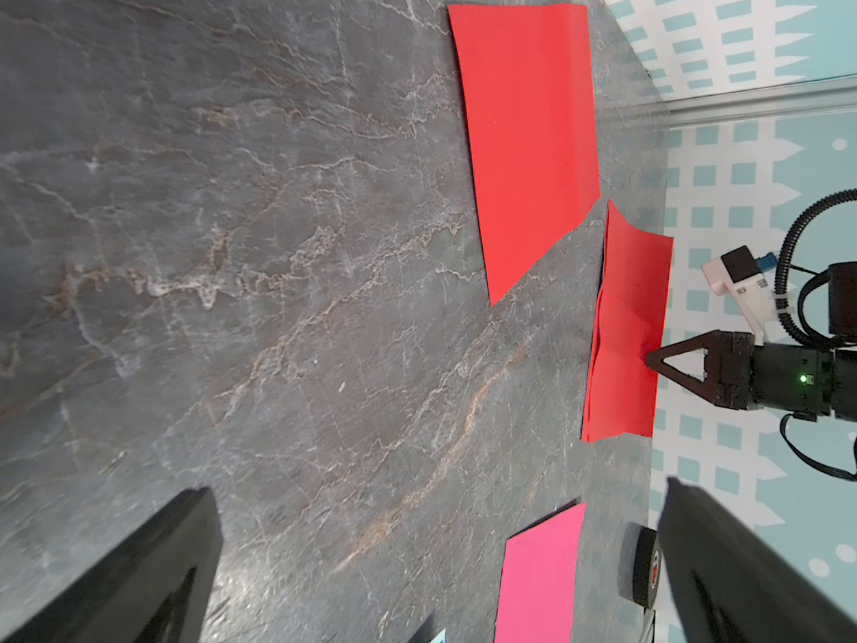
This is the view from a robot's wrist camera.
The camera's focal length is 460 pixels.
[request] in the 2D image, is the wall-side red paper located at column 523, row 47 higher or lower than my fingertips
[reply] higher
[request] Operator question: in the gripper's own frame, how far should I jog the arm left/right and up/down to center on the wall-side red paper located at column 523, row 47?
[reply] right 56 millimetres, up 70 millimetres
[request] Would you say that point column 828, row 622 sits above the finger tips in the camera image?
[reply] no
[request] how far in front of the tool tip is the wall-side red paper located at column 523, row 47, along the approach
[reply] around 241 millimetres
